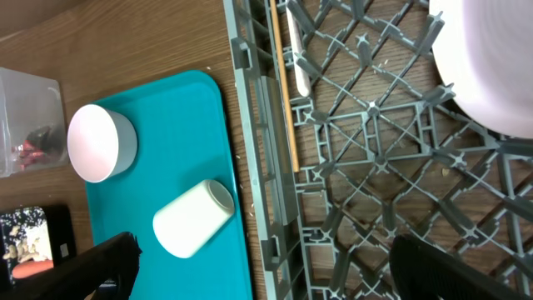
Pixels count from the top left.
Moving straight along its axis, the tool tip reaches the level of the white dish at pixel (492, 67) after 14.2 centimetres.
To aim the arm at the thin wooden stick at pixel (285, 92), jog it 2.3 centimetres to the right and 0.1 centimetres up.
The planar move that aligns the end effector with the white dish at pixel (492, 67) is 17.4 centimetres to the right and 4.2 centimetres up.
The forward distance from the fingertips along the gripper's pointing direction to the thin wooden stick at pixel (285, 92) is 24.1 centimetres.
